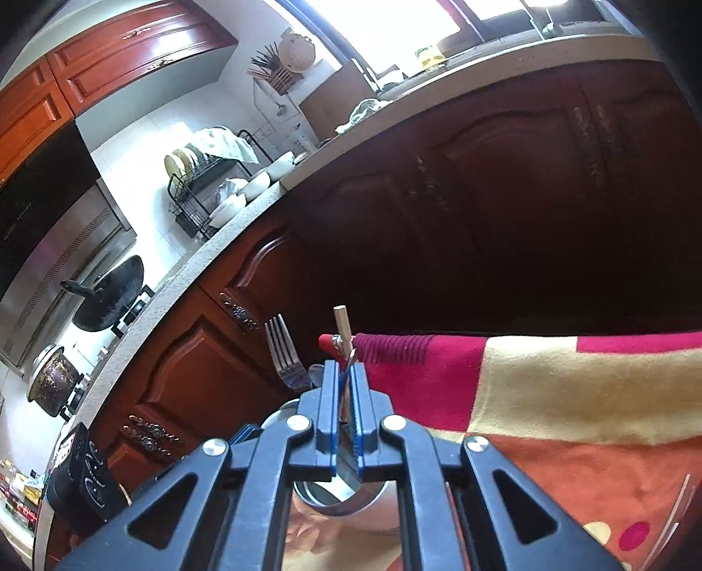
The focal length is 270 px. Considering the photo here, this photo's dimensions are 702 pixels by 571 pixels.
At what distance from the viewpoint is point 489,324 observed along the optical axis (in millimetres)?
719

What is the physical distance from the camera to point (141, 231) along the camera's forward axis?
91.9cm

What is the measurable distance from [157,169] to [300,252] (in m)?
0.887

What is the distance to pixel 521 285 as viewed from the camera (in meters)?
0.558

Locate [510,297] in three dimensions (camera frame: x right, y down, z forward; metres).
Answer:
(0.452, -0.010, 0.606)

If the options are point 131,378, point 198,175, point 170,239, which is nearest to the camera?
point 131,378

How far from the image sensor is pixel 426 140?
17.78 inches

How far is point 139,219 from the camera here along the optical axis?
910 millimetres

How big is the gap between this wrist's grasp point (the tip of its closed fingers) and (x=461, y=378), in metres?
0.173

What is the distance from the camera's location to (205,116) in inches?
42.49

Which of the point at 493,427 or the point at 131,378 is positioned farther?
the point at 131,378

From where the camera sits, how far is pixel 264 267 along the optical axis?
0.744m

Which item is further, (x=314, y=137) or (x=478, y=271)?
(x=314, y=137)

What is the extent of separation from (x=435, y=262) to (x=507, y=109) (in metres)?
0.441

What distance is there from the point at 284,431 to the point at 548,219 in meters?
0.590

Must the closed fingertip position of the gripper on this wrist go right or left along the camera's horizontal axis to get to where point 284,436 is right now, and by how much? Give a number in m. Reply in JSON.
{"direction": "left", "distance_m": 0.017}

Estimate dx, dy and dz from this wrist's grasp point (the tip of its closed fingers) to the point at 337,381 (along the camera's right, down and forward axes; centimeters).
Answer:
(-0.2, -0.4, -2.5)

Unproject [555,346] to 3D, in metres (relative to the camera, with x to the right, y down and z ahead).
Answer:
(0.194, 0.040, 0.180)

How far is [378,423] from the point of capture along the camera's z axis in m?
0.080

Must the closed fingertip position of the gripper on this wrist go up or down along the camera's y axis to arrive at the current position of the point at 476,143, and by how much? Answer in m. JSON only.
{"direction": "up", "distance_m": 0.334}

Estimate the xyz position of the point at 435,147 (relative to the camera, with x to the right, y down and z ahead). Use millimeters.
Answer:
(195, -309, 454)

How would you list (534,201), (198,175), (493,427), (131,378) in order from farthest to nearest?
(198,175)
(131,378)
(534,201)
(493,427)

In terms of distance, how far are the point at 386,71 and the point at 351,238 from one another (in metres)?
0.772

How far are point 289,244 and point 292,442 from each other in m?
0.769

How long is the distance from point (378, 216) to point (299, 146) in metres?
0.686

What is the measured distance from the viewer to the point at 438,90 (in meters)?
0.342

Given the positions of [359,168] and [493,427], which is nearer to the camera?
[493,427]
